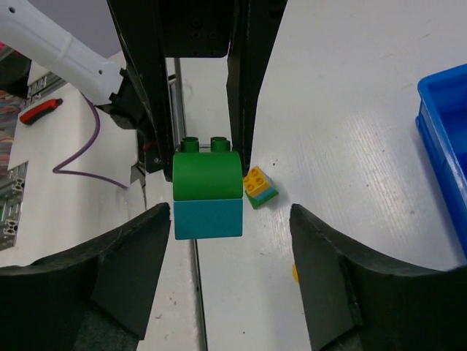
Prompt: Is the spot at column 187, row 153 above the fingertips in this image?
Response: Yes.

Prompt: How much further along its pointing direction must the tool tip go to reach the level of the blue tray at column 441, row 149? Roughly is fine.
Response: Approx. 13 cm.

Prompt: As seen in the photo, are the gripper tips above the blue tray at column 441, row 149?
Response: No.

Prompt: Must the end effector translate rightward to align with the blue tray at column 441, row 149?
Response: yes

